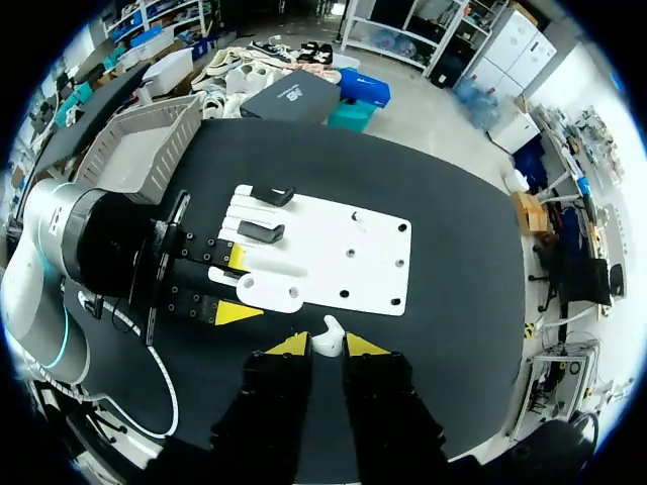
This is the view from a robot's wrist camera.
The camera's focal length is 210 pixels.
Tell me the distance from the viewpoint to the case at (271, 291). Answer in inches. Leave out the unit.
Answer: 5.7
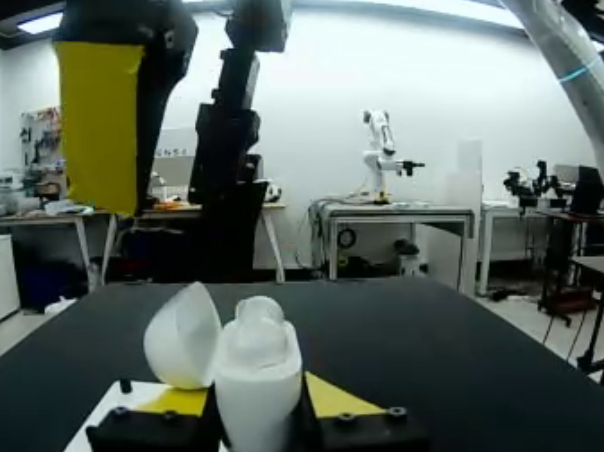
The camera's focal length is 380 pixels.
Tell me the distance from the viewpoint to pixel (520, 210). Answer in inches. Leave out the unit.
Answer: 102.7
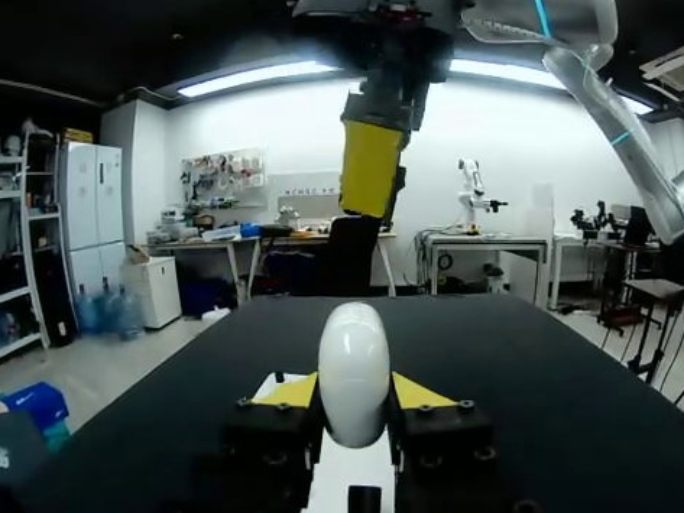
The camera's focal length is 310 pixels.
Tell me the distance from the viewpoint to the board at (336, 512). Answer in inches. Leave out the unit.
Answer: 6.4
